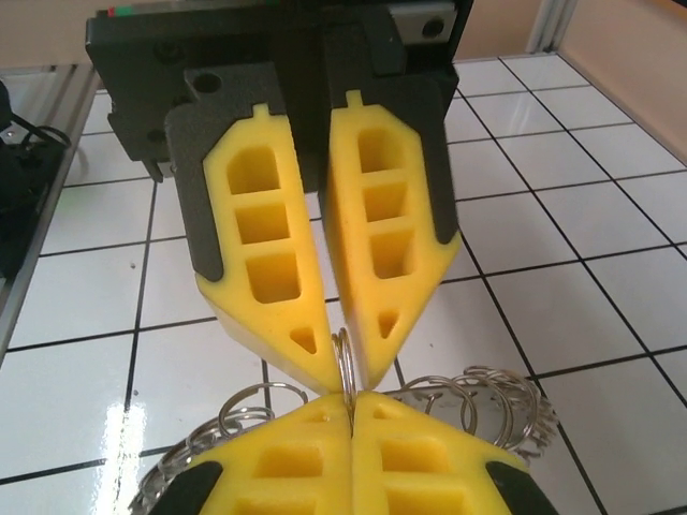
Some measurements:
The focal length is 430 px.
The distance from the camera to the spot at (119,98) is 4.1 inches.
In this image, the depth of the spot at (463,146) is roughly 20.1 inches.
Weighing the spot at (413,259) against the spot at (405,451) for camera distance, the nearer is the spot at (405,451).
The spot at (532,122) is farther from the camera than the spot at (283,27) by 17.6 inches.
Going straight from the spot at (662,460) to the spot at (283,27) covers 13.8 inches.
